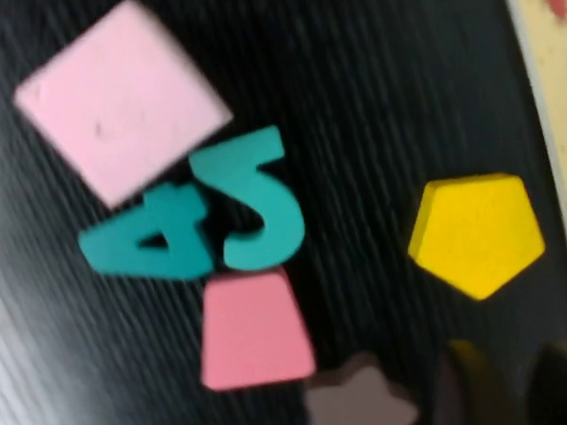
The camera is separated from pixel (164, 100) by 12.7 centimeters.
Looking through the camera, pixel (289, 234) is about 15.8 centimeters away.
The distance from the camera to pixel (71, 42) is 15.7 centimeters.
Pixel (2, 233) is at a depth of 16.7 centimeters.
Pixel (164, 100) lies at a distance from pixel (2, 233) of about 7.5 centimeters.
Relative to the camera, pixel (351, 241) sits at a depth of 16.9 centimeters.
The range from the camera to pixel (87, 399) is 17.9 centimeters.
